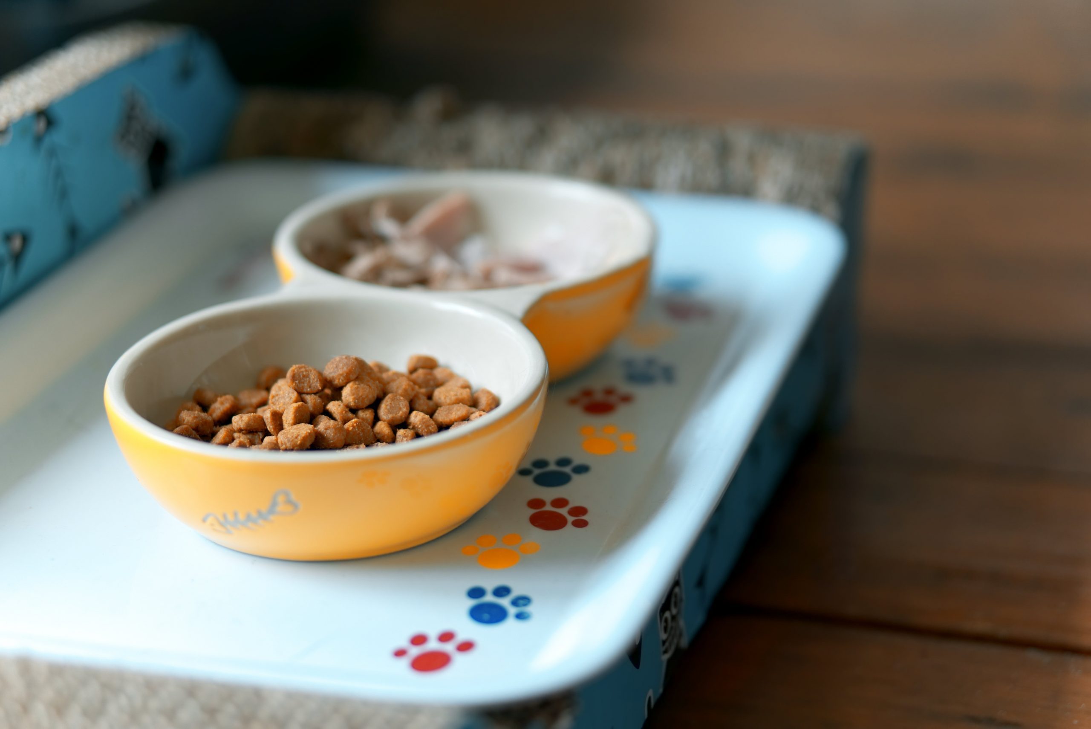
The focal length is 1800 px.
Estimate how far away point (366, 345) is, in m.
0.560
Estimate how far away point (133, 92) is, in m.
0.692
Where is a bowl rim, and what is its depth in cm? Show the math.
Pixel: (343, 454)
Opposite edges: (104, 389), (546, 369)
Apparent size = √((546 − 104)² + (389 − 369)²) = 442 px
Physical size ≈ 12.1 cm
Depth = focal length × physical size / apparent size = 1800 × 12.1 / 442 = 49.3 cm
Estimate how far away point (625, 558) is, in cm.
48.7
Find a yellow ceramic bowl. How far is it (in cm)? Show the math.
Pixel: (327, 479)
Opposite edges: (115, 433), (540, 410)
Apparent size = √((540 − 115)² + (433 − 410)²) = 426 px
Physical size ≈ 11.5 cm
Depth = focal length × physical size / apparent size = 1800 × 11.5 / 426 = 48.6 cm
